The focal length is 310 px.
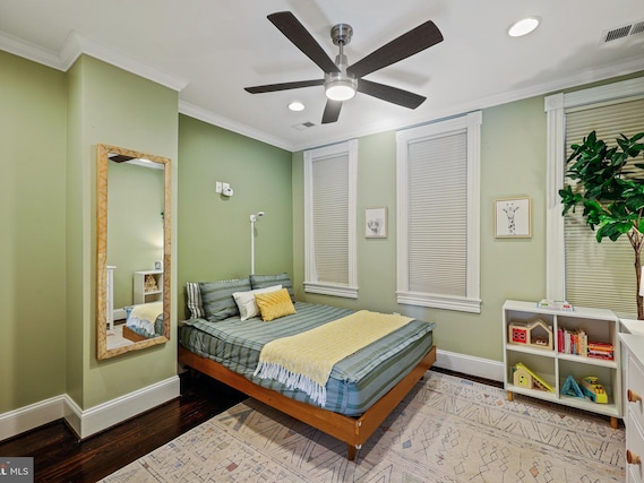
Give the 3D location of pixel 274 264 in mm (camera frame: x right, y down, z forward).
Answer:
(-676, 322, 4344)

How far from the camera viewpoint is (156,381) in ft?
8.58

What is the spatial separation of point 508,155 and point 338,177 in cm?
197

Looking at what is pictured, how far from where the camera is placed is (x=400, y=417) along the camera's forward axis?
8.08 feet

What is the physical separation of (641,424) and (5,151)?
3947 mm

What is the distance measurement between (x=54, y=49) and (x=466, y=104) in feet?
11.9

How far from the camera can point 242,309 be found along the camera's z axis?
10.5ft

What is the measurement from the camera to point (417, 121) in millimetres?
3540

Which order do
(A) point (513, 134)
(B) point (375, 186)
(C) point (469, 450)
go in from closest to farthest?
(C) point (469, 450)
(A) point (513, 134)
(B) point (375, 186)

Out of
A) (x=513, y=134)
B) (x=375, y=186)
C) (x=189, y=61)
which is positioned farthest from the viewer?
(x=375, y=186)

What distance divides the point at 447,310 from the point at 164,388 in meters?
2.88

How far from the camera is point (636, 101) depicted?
2.55 m

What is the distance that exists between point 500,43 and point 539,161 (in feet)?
3.86

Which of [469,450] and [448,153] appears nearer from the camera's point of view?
[469,450]

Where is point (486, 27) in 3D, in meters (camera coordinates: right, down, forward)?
(1.11, -1.45, 2.10)

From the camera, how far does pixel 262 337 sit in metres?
2.60

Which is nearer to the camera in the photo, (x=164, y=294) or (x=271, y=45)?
(x=271, y=45)

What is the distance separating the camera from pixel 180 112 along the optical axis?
3.18 meters

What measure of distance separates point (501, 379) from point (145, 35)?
13.9 ft

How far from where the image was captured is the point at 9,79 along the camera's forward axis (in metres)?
2.18

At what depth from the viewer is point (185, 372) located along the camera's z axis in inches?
126

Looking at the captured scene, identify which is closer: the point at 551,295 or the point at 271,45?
the point at 271,45

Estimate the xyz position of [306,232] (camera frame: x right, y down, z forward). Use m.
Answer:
(-0.24, -0.13, 4.50)
